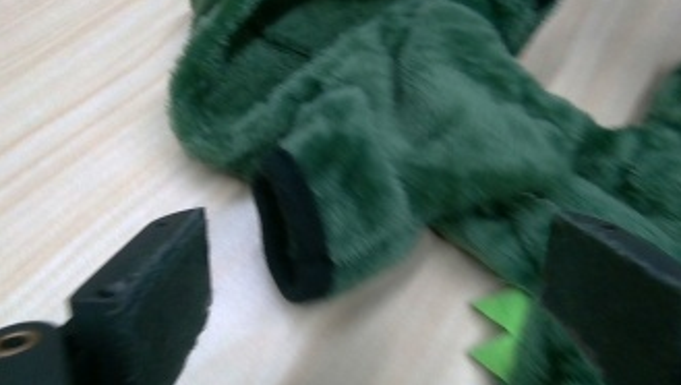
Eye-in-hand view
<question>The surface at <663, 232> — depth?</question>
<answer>175 millimetres</answer>
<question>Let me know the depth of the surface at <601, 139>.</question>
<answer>196 millimetres</answer>
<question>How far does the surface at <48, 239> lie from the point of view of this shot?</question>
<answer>166 millimetres</answer>
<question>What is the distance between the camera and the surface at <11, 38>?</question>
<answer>216 millimetres</answer>
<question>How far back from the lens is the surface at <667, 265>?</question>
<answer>69 millimetres</answer>
